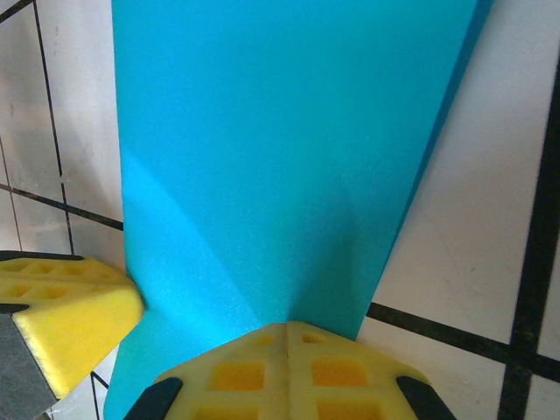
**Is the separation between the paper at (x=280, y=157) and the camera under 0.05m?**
Nope.

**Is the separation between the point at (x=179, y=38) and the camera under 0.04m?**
Nope.

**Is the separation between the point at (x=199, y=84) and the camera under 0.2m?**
Yep.

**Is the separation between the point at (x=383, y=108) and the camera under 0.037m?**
Nope.

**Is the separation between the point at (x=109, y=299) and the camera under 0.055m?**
Nope.

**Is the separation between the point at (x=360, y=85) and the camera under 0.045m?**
Nope.

